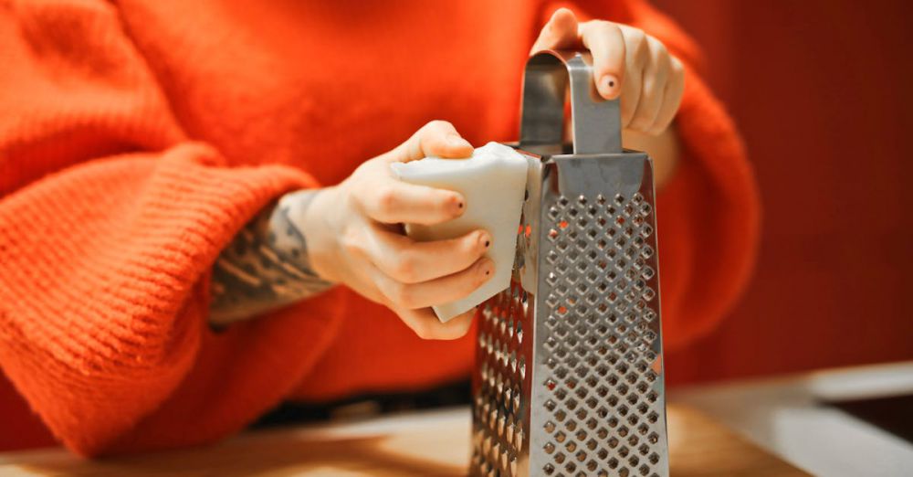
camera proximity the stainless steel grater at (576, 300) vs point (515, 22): The stainless steel grater at (576, 300)
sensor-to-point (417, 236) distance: 61.3 centimetres
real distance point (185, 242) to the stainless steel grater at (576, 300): 21.6 centimetres
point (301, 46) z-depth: 80.8 centimetres
